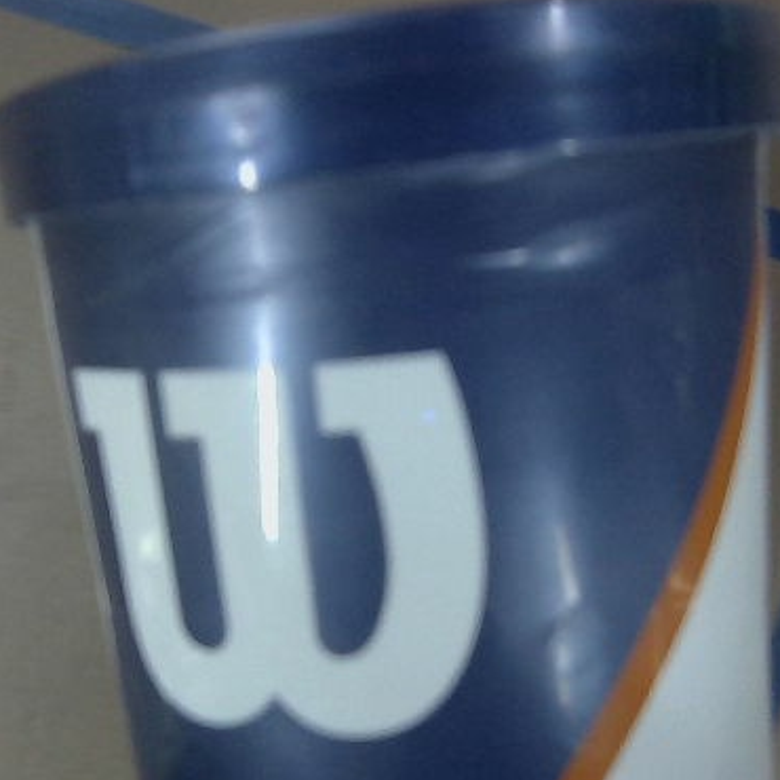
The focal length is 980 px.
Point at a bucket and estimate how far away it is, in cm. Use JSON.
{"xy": [405, 285], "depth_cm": 8.8}
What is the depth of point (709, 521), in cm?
9.8
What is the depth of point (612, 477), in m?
0.09
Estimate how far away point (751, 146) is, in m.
0.10
